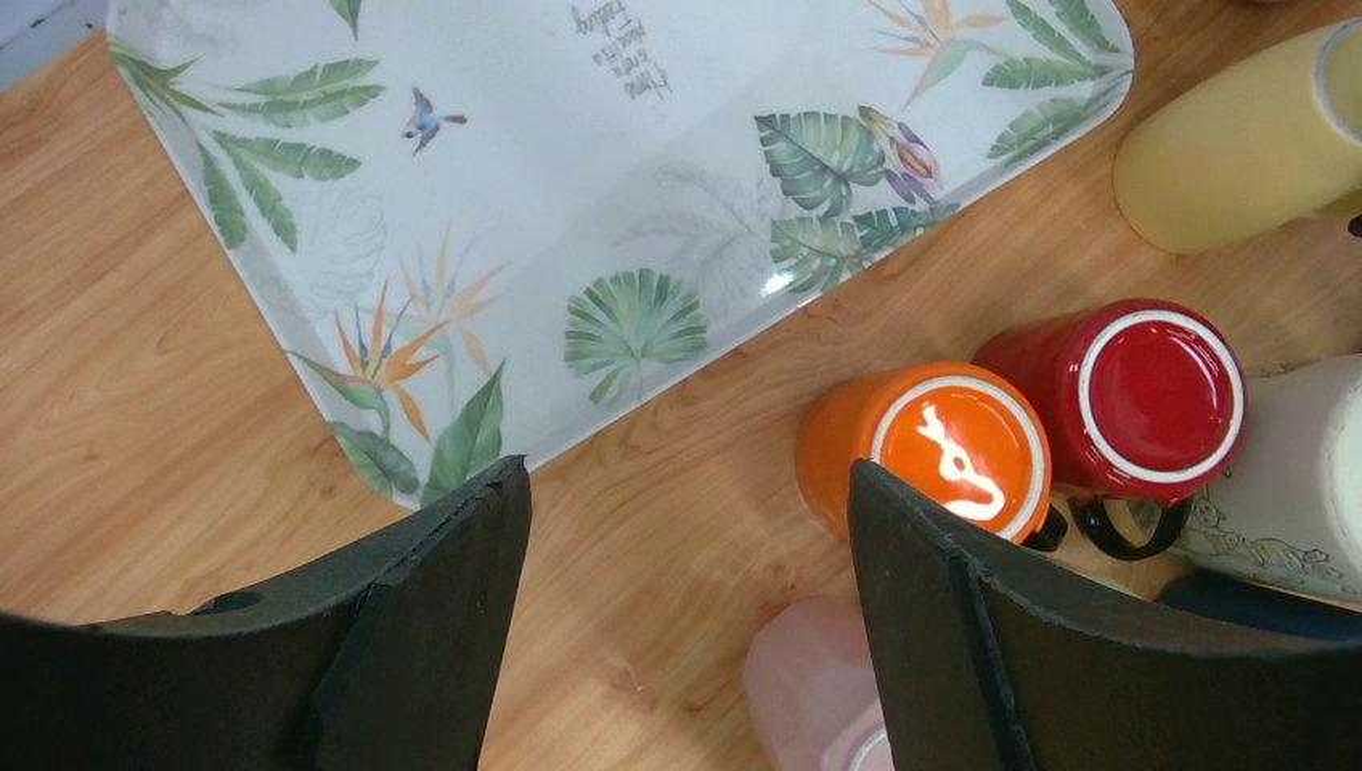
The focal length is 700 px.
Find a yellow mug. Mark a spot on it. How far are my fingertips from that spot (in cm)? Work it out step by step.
Where the fingertips would meet: at (686, 473), depth ≈ 14.9 cm
Yellow mug: at (1237, 145), depth ≈ 29.8 cm
Ahead = object depth - fingertip depth = 29.8 - 14.9 = 14.9 cm
Right of the fingertips ≈ 23.8 cm
Down from the fingertips ≈ -12.5 cm
Total distance = √(ahead² + right² + down²) = √(14.9² + 23.8² + (-12.5)²) = 30.7 cm
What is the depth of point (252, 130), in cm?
33.8
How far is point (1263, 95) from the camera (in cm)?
28.5
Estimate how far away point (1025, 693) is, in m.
0.07
